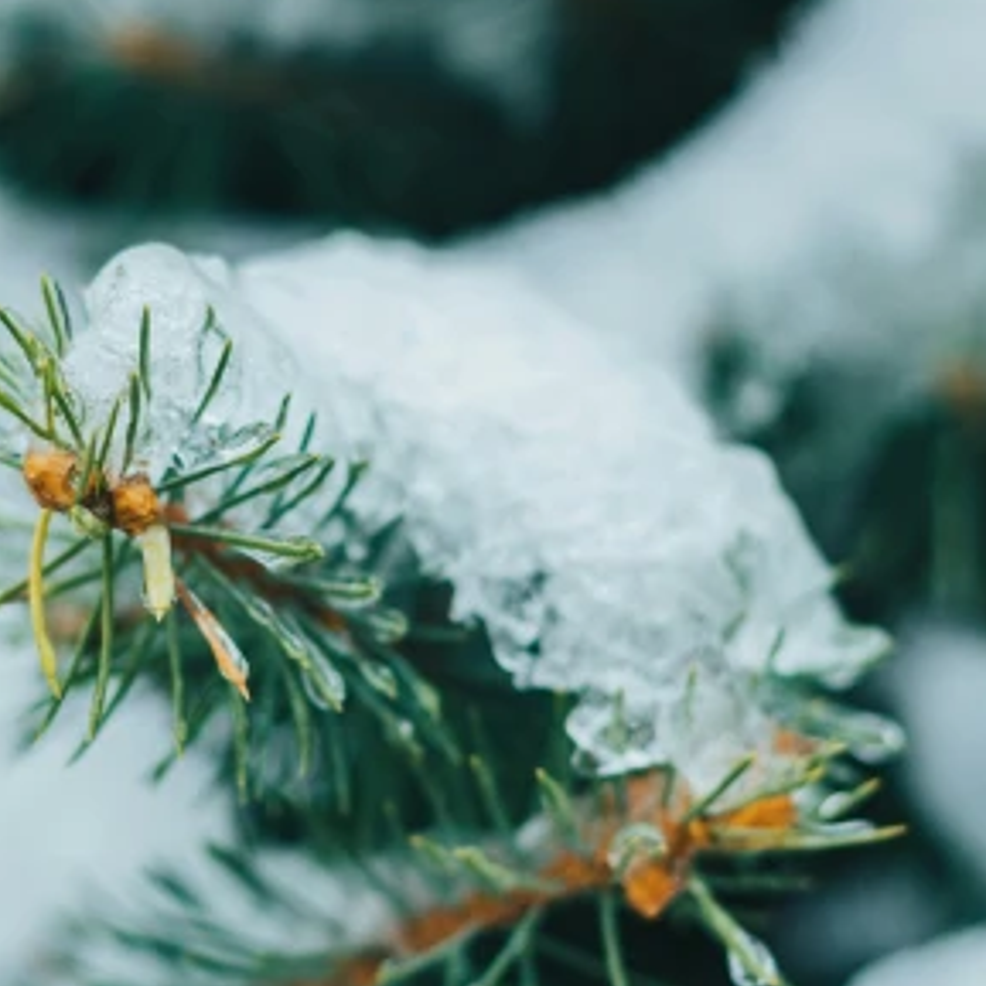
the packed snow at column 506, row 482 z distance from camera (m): 0.250
